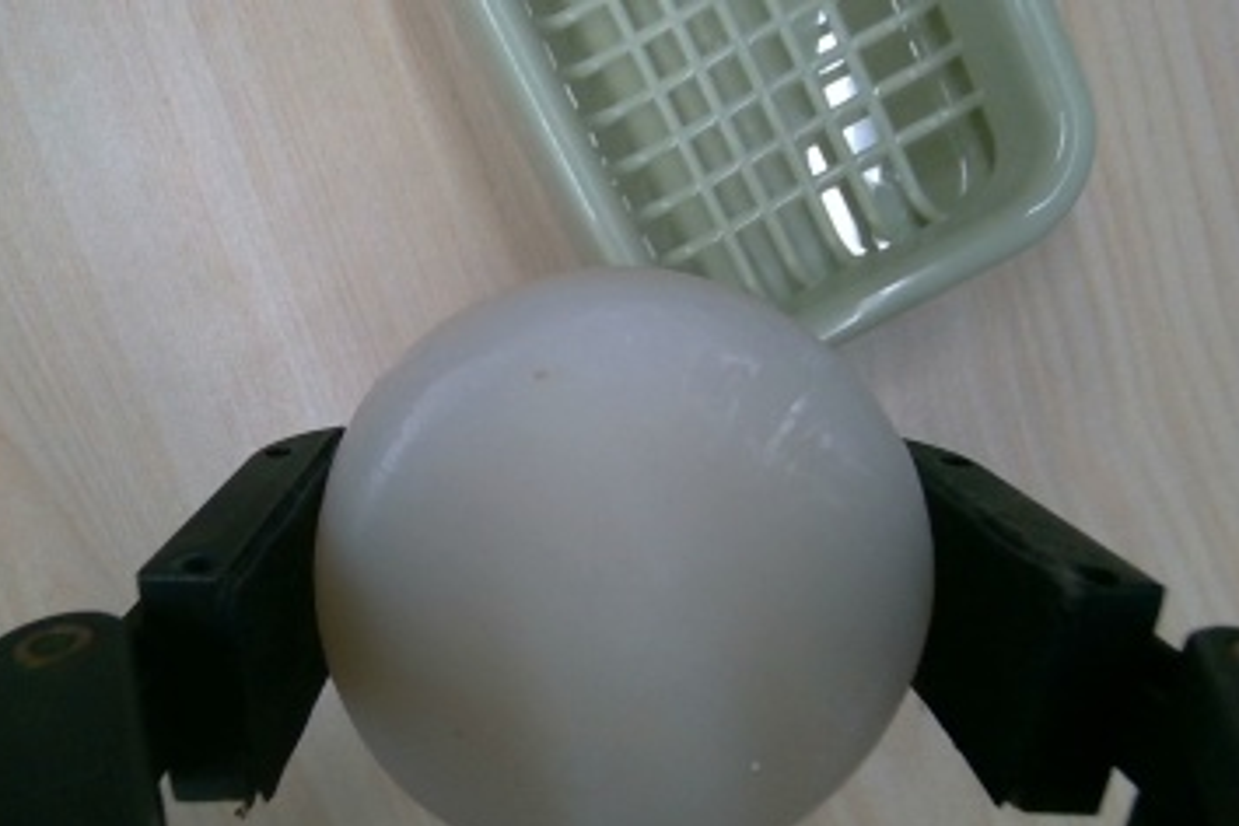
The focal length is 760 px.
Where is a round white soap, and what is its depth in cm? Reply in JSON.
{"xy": [624, 540], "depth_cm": 7.1}
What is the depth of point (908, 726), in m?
0.175
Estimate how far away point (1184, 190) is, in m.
0.160
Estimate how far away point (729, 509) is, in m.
0.071
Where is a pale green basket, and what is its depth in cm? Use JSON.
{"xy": [803, 148], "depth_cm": 15.5}
